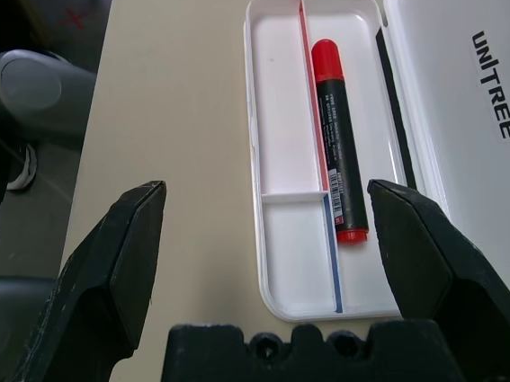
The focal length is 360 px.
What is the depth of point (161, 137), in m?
0.213
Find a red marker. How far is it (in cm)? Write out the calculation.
Location: (337, 140)
Edge pixels: (323, 144), (354, 139)
Apparent size = sqrt((354 - 323)**2 + (144 - 139)**2) = 31 px
Real size ~ 1.7 cm
Depth = focal length * real size / apparent size = 360 * 1.7 / 31 = 19.7 cm
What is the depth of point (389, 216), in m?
0.105
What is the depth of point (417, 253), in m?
0.089
